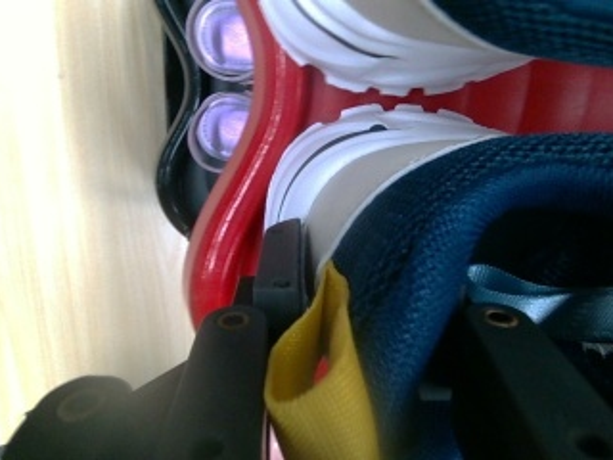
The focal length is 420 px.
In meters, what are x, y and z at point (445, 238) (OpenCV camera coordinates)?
(0.025, 0.002, 0.075)

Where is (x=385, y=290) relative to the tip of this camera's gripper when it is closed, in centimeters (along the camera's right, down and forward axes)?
(0.6, 0.4, -3.8)

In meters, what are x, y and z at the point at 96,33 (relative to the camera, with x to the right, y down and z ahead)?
(-0.193, -0.181, 0.379)

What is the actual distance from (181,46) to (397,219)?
11.42 inches

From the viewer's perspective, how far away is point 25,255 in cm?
41.3

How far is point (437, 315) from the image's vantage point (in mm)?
73

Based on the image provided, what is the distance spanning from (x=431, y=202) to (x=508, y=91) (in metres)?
0.086

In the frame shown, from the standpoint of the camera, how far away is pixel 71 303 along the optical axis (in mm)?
443

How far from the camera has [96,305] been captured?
0.453 meters

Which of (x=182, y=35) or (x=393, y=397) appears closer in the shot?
(x=393, y=397)

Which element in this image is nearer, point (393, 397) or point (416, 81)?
point (393, 397)

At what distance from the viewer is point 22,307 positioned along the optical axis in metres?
0.426

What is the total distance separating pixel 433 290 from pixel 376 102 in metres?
0.080

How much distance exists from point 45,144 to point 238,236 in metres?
0.333

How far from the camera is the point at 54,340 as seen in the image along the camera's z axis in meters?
0.447

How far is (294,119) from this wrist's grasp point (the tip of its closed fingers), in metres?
0.059

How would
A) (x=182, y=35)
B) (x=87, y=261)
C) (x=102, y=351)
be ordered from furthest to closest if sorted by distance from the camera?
(x=102, y=351) → (x=87, y=261) → (x=182, y=35)

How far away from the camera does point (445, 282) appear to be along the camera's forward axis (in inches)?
2.92

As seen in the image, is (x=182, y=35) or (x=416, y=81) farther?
(x=182, y=35)

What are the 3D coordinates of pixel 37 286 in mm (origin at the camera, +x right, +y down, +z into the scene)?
(-277, 58, 425)

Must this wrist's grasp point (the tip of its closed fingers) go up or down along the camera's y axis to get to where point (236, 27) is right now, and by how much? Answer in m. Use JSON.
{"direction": "up", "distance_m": 0.153}

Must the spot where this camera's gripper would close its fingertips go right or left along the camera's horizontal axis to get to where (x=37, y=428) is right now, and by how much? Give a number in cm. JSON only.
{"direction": "left", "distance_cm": 4.4}

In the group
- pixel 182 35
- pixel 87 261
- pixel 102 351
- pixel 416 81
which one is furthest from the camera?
pixel 102 351

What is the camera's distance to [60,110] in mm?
387

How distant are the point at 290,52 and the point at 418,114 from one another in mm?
46

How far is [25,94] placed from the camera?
37.3 cm

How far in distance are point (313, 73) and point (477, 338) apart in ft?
0.354
